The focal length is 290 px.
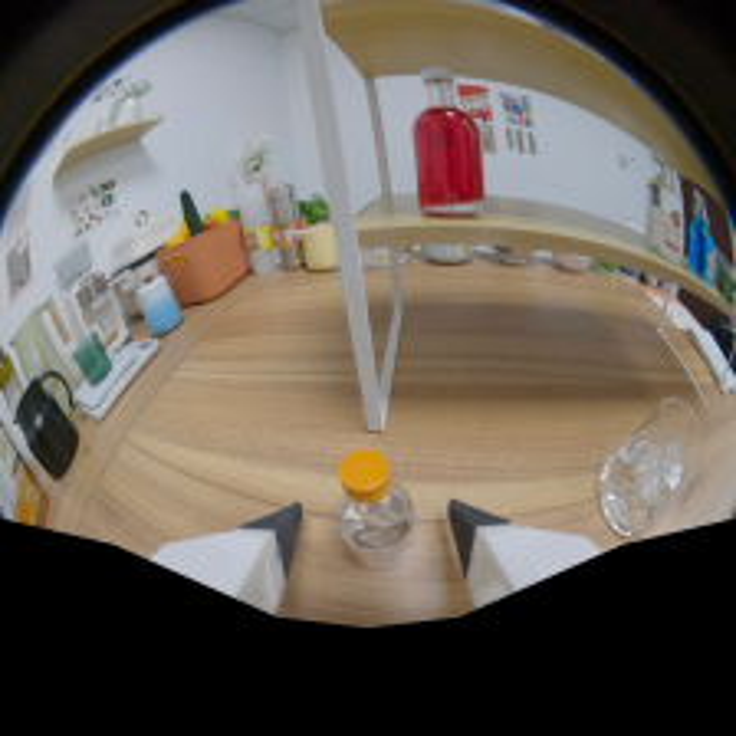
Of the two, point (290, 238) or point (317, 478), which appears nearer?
point (317, 478)

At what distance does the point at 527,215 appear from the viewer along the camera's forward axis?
152 mm

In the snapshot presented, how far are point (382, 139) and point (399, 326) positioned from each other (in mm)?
230

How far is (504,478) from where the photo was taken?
18.2 centimetres

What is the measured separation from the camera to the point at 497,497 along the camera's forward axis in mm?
170

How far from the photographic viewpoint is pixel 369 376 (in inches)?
7.53

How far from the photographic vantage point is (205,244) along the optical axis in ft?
1.51

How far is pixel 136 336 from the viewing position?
0.49m

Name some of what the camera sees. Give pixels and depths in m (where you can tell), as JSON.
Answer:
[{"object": "orange basket", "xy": [208, 261], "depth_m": 0.485}, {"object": "small clear bottle", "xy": [372, 514]}, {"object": "dark handled kettle", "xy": [47, 425]}, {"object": "light wooden shelf", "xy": [527, 225], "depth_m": 0.123}, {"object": "yellow-orange cap", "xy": [366, 474], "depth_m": 0.097}, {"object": "pale blue container", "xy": [159, 307], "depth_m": 0.426}]

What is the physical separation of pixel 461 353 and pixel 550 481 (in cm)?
16.9

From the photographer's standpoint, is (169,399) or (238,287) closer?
(169,399)

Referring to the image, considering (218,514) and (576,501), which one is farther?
(218,514)

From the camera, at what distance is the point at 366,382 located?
7.69 inches

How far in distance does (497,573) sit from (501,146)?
208.0cm

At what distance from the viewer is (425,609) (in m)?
0.12

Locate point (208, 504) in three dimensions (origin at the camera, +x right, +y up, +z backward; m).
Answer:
(-0.129, -0.109, -0.188)

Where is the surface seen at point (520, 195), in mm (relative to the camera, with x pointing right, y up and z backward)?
(1018, 1167, -1442)

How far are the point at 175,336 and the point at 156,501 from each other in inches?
13.78
